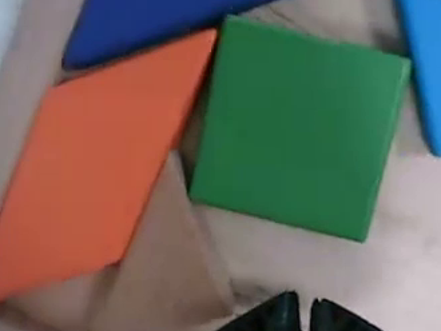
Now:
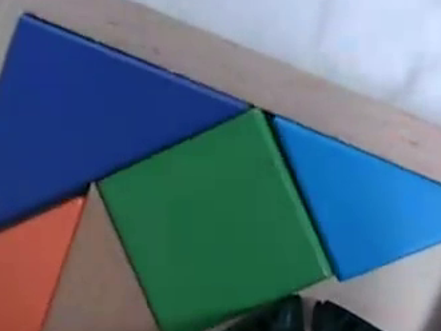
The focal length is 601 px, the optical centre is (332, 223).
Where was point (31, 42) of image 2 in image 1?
out of view
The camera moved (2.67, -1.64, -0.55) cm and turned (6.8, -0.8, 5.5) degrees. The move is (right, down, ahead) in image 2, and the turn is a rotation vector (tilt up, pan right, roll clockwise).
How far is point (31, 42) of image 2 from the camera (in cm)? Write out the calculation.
In image 1: out of view, so can't triangulate
Depth: about 11.8 cm
